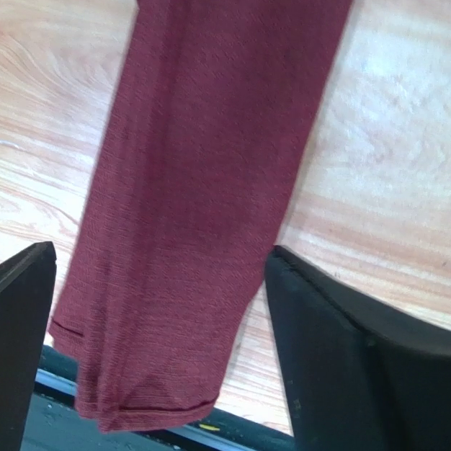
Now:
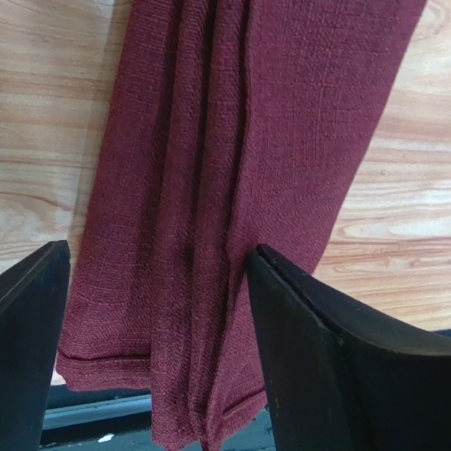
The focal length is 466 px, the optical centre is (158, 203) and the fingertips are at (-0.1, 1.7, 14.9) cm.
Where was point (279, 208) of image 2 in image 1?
[178, 257]
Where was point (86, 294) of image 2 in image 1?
[69, 281]
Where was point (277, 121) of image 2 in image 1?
[172, 190]
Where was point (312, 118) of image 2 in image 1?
[207, 197]
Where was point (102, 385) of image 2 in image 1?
[72, 355]
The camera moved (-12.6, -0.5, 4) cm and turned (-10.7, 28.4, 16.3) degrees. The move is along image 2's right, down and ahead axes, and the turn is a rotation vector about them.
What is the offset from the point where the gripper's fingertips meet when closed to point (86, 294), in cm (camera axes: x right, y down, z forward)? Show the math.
In image 1: (69, 281)
Lens distortion: small
Corrected for the turn = (69, 281) rotated by (10.7, -28.4, -16.3) degrees = (-192, 266)
Shift in x = -192 - 86 = -278 px
Pixels from centre = -192 - 158 = -350 px
Depth = (focal length × move right - pixels from centre × move ahead) / shift = (466 × (-12.6) - (-350) × 4) / (-278) = (-5871.6 - (-1400)) / (-278) = -4471.6 / (-278) = 16.1 cm
Right of the camera = (x - centre x) × depth / focal length = (86 - 158) × 16.1 / 466 = -2.5 cm
Down from the camera = (y - centre y) × depth / focal length = (294 - 203) × 16.1 / 466 = 3.1 cm
Offset = (right, down, depth) - fingertips = (-2.5, 3.1, 16.1) - (-0.1, 1.7, 14.9) = (-2.4, 1.4, 1.2) cm
Between the fingers? maybe
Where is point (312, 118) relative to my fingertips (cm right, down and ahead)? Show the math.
In image 1: (207, 197)
Lens distortion: small
Corrected for the turn = (207, 197) rotated by (10.7, -28.4, -16.3) degrees = (-51, 125)
Shift in x = -51 - 312 = -363 px
Pixels from centre = -51 - 158 = -209 px
Depth = (focal length × move right - pixels from centre × move ahead) / shift = (466 × (-12.6) - (-209) × 4) / (-363) = (-5871.6 - (-836)) / (-363) = -5035.6 / (-363) = 13.9 cm
Right of the camera = (x - centre x) × depth / focal length = (312 - 158) × 13.9 / 466 = 4.6 cm
Down from the camera = (y - centre y) × depth / focal length = (118 - 203) × 13.9 / 466 = -2.5 cm
Offset = (right, down, depth) - fingertips = (4.6, -2.5, 13.9) - (-0.1, 1.7, 14.9) = (4.7, -4.2, -1.0) cm
Between the fingers? no
